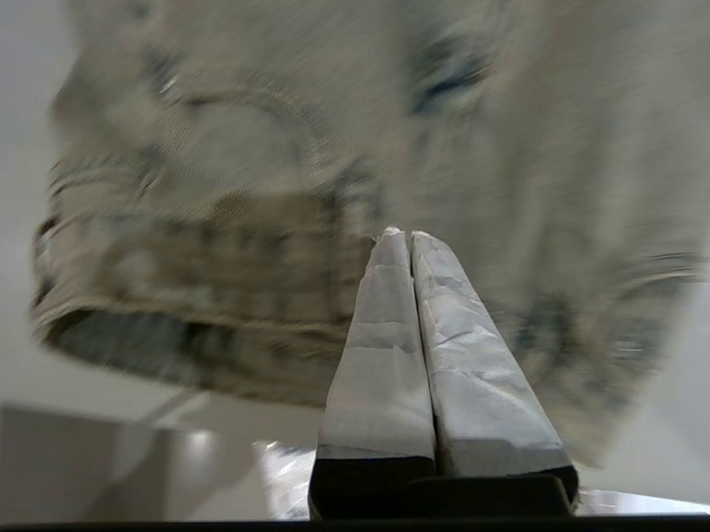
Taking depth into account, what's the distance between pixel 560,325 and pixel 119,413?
26 cm
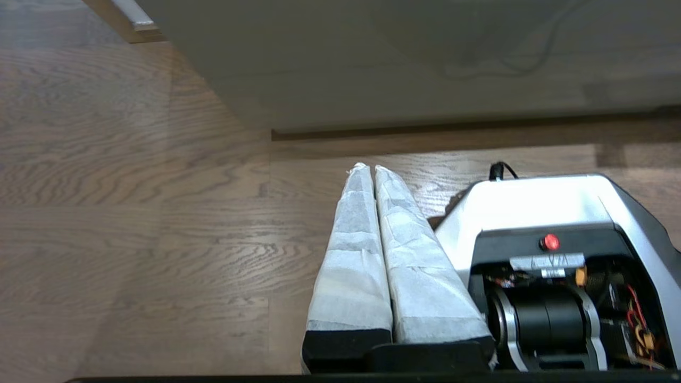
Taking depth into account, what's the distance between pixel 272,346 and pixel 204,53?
67 cm
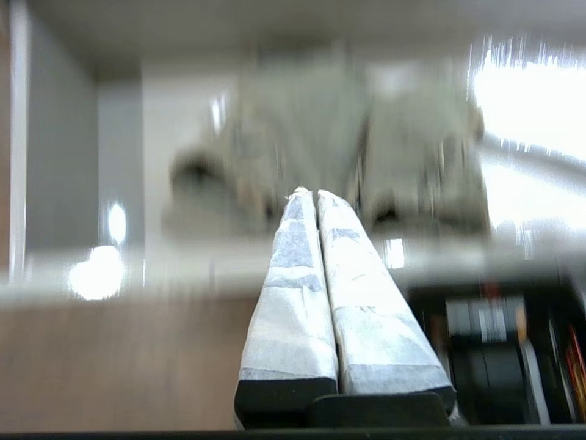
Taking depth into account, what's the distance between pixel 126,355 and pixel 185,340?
14 cm
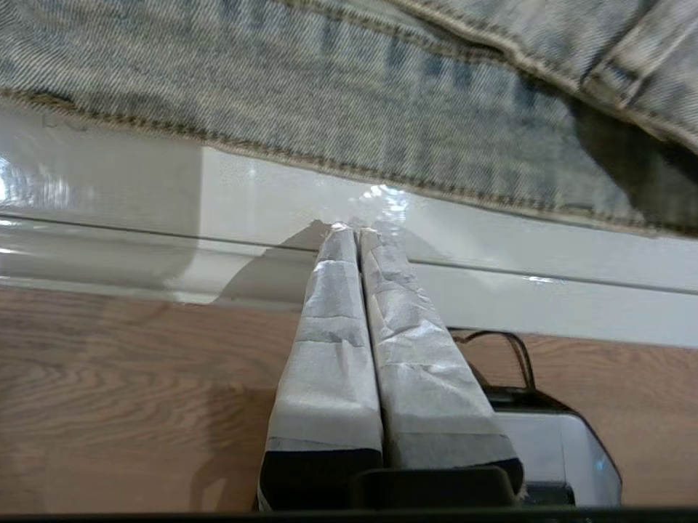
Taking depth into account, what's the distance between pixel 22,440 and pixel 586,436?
81 cm
